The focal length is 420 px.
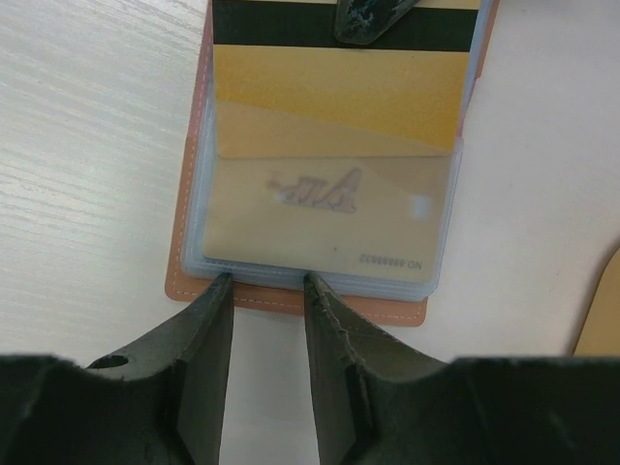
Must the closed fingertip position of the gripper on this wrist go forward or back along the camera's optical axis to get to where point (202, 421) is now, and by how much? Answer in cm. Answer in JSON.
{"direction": "back", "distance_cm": 6.3}

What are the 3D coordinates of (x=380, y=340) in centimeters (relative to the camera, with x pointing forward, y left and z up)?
(8.9, -1.4, -2.2)

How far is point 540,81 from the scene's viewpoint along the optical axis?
0.181 meters

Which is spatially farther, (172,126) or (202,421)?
(172,126)

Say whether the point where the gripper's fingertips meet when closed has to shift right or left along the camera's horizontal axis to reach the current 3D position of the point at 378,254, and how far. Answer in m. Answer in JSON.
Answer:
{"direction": "right", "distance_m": 0.039}

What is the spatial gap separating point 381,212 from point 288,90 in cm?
5.3

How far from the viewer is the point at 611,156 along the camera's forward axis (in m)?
0.200

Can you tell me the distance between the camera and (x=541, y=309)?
0.667 ft

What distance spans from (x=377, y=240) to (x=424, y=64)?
0.060 m

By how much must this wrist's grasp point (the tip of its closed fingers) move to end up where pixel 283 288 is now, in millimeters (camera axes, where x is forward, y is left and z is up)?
(8, -5, -3)

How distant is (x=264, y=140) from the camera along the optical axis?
0.446 feet

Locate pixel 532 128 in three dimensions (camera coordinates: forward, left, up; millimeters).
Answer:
(184, -93, 44)

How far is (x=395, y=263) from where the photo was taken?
15.5 centimetres

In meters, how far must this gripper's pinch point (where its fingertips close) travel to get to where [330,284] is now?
0.023

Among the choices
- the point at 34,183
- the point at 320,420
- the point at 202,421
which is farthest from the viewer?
the point at 34,183

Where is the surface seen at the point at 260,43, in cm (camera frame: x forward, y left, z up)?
(12.9, 1.6, 5.9)

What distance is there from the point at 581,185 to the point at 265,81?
0.152 meters

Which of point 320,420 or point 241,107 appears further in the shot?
point 241,107

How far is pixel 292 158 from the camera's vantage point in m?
0.139

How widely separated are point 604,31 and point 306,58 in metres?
0.139

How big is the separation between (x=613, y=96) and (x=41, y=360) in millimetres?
234

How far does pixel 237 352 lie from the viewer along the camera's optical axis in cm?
16.0

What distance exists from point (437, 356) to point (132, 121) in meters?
0.157

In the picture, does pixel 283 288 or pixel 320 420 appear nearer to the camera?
pixel 320 420

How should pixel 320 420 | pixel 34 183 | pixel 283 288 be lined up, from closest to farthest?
pixel 320 420 → pixel 34 183 → pixel 283 288

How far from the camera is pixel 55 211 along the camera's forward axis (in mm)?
132

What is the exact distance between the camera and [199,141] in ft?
0.458
